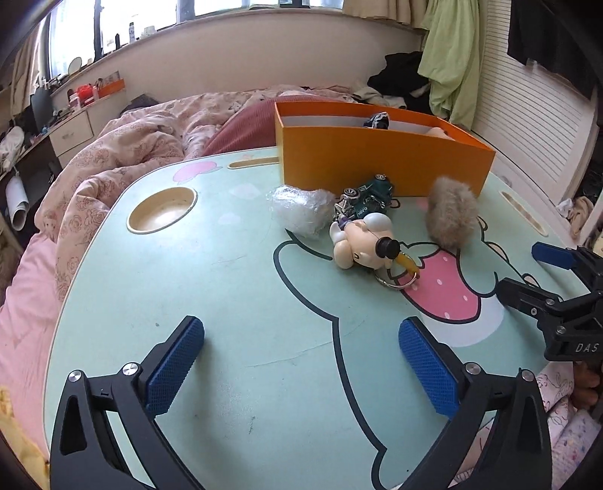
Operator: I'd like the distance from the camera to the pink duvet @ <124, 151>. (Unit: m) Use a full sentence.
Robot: The pink duvet @ <124, 151> is at a depth of 0.345 meters.
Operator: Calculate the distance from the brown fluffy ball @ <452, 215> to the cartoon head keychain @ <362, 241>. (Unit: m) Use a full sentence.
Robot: The actual distance between the brown fluffy ball @ <452, 215> and the cartoon head keychain @ <362, 241> is close to 0.079 meters.
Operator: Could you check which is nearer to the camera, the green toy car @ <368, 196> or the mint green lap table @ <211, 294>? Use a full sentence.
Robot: From the camera's viewpoint, the closer of the green toy car @ <368, 196> and the mint green lap table @ <211, 294> is the mint green lap table.
